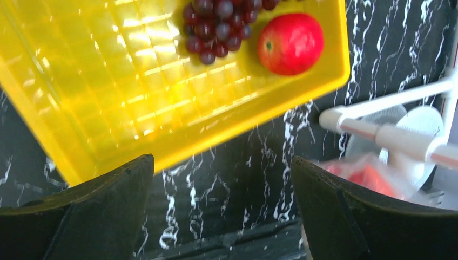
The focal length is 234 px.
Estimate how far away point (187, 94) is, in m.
0.305
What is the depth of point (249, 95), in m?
0.342
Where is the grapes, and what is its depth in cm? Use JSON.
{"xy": [216, 24], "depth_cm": 25.7}
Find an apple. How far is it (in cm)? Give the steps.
Location: (291, 43)
Edge pixels: (257, 44), (324, 44)
Apparent size = 324 - 257 = 67 px
Physical size ≈ 8.1 cm
Distance from the camera = focal length × physical size / apparent size = 234 × 8.1 / 67 = 28.3 cm
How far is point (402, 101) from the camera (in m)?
0.450
